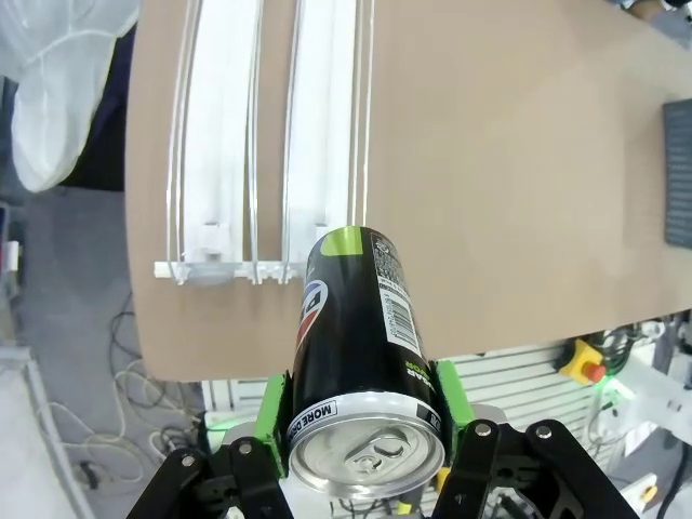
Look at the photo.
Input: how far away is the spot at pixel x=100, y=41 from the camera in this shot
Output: about 596 millimeters
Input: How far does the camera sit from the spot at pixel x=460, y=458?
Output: about 94 millimeters
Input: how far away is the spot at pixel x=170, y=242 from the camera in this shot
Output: about 401 millimeters
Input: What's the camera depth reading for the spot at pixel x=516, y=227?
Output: about 496 millimeters
